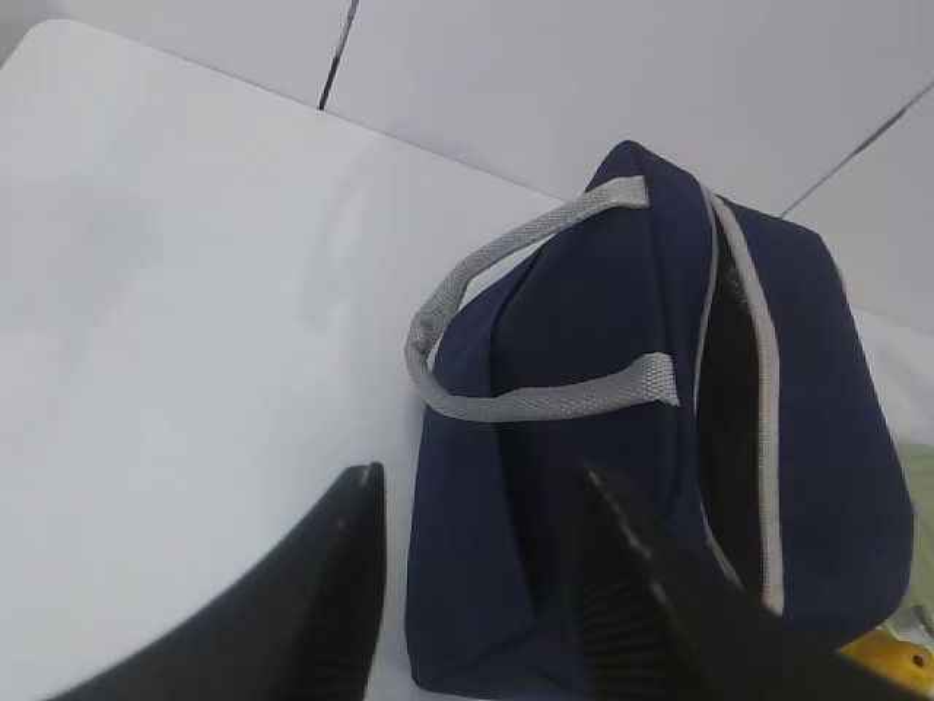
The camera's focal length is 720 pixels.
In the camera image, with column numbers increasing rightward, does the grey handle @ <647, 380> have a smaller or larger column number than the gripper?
larger
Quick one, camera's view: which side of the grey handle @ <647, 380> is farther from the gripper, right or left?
right
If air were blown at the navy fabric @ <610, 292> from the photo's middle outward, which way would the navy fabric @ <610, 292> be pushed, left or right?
right
